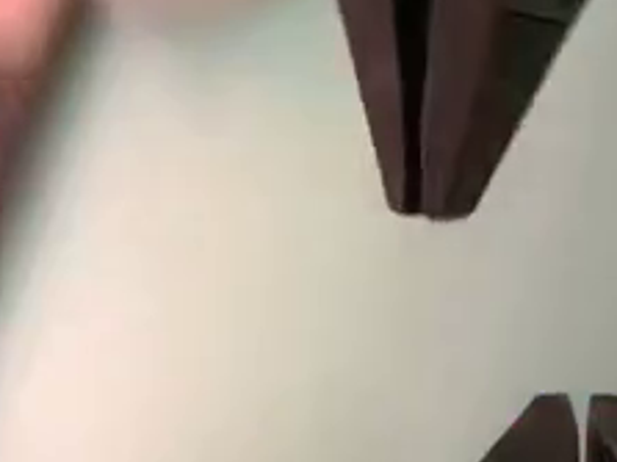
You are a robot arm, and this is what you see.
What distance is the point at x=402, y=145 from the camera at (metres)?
I'd say 0.139 m.
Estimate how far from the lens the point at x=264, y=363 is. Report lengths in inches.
Estimated at 14.4 in.
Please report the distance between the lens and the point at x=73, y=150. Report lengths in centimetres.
It's about 50.8 cm away.
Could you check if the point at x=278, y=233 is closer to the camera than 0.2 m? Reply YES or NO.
NO
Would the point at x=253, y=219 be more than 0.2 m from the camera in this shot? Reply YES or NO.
YES
